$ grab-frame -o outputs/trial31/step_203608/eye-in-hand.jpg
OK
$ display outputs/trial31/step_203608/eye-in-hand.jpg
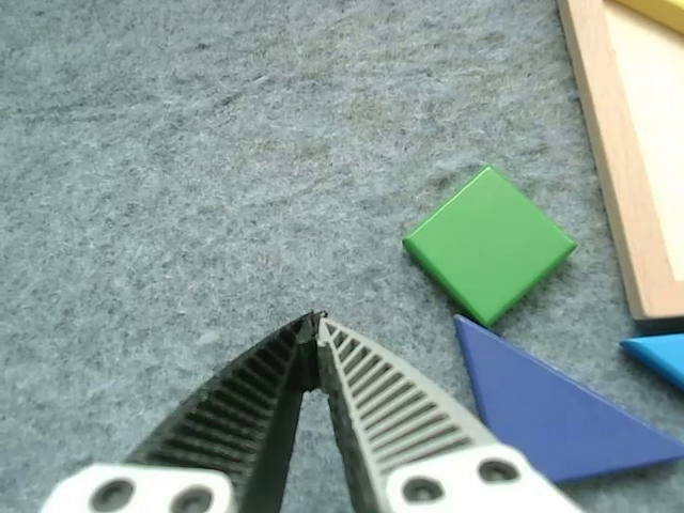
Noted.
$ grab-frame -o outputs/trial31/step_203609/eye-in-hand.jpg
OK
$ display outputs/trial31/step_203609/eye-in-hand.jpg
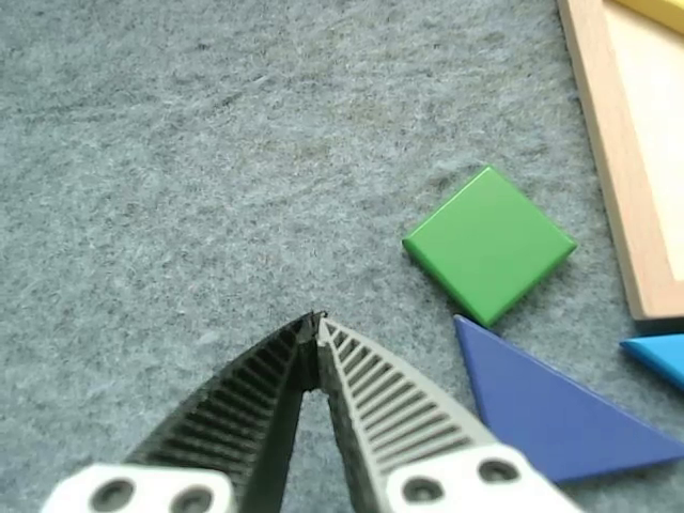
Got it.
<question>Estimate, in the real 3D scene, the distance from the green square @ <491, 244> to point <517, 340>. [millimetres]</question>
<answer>29 millimeters</answer>
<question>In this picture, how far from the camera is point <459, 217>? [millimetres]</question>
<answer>140 millimeters</answer>
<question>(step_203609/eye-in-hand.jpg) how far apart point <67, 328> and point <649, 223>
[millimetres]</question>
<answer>184 millimeters</answer>
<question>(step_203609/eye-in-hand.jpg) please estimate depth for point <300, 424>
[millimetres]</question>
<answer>145 millimeters</answer>
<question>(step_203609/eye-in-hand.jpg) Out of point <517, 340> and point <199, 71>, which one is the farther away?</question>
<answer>point <199, 71></answer>
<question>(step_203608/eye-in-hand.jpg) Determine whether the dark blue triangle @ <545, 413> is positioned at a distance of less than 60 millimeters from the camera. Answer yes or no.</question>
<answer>no</answer>
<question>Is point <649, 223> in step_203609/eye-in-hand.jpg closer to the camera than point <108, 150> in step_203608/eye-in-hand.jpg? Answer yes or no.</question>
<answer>yes</answer>
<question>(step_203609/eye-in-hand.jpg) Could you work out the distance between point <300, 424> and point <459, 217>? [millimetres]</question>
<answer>77 millimeters</answer>
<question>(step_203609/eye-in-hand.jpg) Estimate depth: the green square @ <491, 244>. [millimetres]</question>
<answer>137 millimeters</answer>
